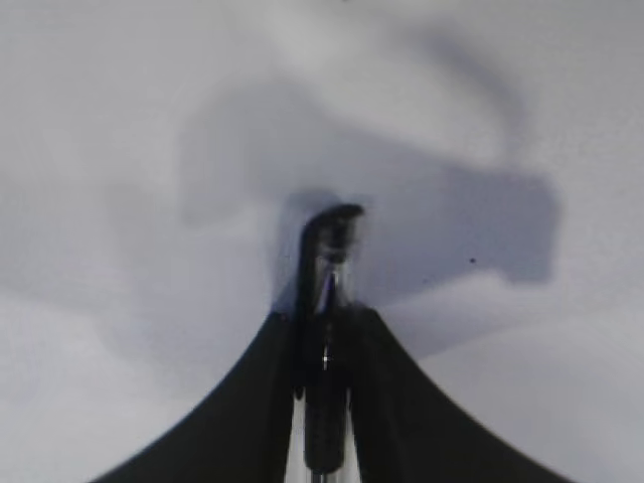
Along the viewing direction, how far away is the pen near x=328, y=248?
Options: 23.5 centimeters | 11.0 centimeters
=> 11.0 centimeters
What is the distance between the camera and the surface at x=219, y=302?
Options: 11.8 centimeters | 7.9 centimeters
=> 11.8 centimeters
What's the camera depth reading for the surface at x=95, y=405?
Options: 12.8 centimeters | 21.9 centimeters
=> 12.8 centimeters
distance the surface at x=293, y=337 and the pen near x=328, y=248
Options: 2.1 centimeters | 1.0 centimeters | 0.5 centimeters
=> 2.1 centimeters
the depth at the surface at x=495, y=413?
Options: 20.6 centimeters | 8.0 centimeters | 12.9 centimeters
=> 12.9 centimeters
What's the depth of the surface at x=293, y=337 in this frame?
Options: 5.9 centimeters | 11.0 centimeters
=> 11.0 centimeters
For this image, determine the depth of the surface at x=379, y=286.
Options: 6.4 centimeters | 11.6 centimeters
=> 11.6 centimeters
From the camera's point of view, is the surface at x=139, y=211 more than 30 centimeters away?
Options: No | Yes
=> No
